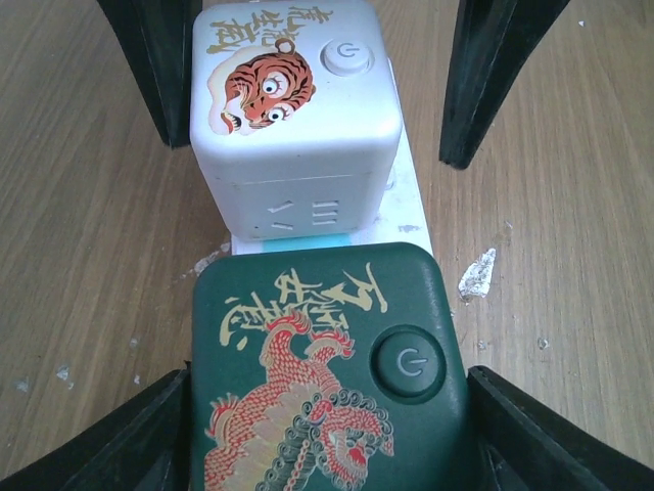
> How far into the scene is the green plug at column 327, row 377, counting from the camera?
7.9 cm.
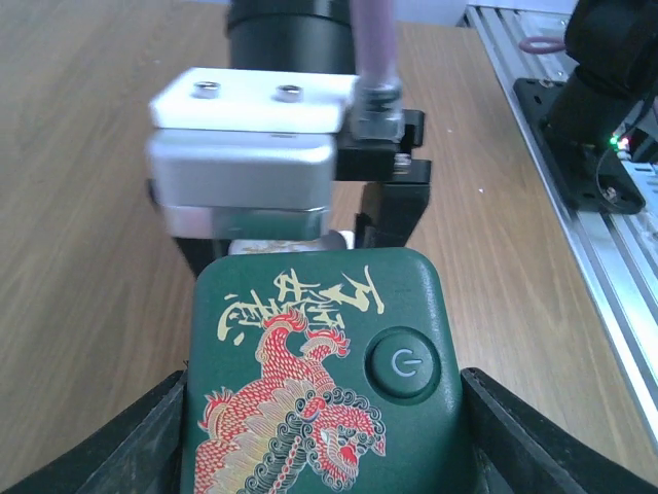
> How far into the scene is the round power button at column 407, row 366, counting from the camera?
7.9 cm.
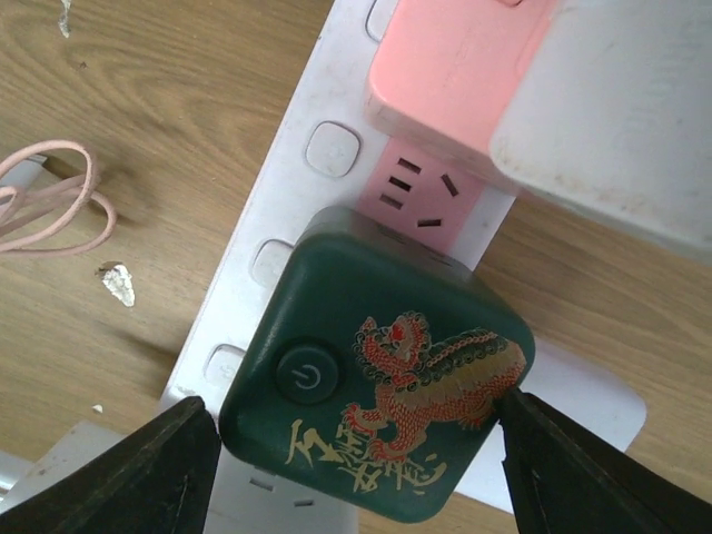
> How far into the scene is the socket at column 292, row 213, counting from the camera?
13.9 cm.
